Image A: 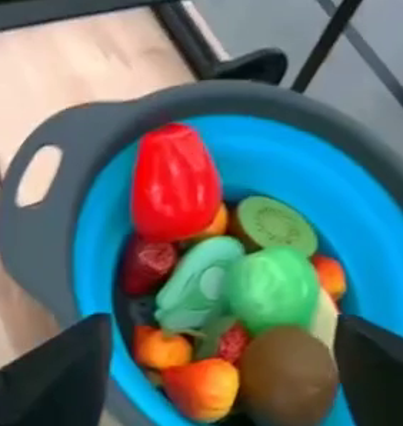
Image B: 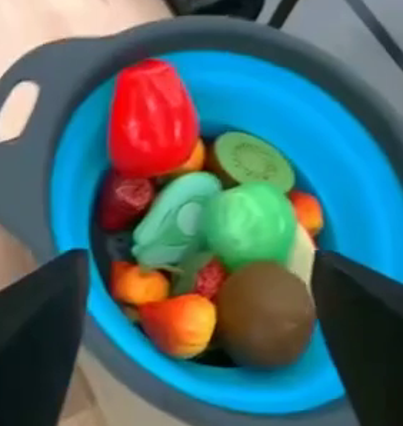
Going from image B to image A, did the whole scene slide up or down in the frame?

down

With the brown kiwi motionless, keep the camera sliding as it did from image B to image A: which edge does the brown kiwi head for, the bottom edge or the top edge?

the bottom edge

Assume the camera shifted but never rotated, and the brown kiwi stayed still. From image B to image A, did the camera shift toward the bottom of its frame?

no

